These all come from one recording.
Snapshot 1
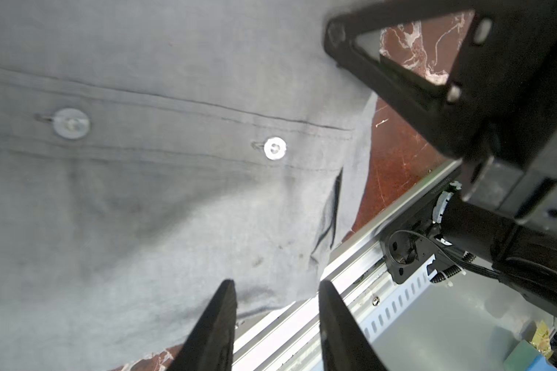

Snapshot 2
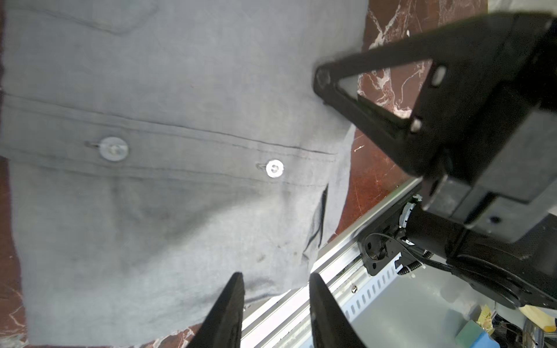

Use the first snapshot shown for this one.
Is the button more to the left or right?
left

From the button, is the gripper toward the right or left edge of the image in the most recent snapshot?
right

